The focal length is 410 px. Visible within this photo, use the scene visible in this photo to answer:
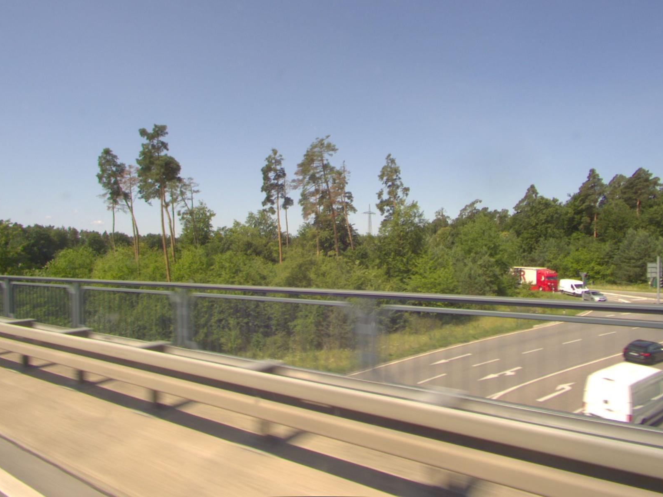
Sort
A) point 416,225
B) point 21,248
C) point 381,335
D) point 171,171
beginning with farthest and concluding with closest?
point 416,225, point 171,171, point 381,335, point 21,248

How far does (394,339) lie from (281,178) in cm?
3367

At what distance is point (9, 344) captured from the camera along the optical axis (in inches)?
175

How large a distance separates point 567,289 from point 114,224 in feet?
259

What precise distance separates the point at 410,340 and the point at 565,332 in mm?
14864

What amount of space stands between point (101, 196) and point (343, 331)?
56.7 meters

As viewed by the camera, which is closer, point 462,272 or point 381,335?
point 381,335

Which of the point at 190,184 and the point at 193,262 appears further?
the point at 190,184

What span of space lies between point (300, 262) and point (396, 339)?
1268cm

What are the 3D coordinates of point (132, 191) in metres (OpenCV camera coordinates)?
(-33.10, -9.04, 66.84)

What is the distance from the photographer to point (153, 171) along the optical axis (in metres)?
54.8

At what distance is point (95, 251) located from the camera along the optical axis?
58663mm

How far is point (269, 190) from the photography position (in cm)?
6315

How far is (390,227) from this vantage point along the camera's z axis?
6148 centimetres

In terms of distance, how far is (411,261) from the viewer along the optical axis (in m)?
58.5

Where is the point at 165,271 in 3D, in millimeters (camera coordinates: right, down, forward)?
(-21772, 2854, 52638)

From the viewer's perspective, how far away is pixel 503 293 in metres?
74.3

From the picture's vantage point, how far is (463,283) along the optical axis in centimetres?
5966

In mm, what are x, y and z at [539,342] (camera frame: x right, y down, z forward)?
(18423, 8012, 36665)

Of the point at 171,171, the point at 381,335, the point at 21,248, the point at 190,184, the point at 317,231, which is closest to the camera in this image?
the point at 21,248

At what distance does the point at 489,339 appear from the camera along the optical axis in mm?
37337

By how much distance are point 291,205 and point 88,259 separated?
30.8 metres
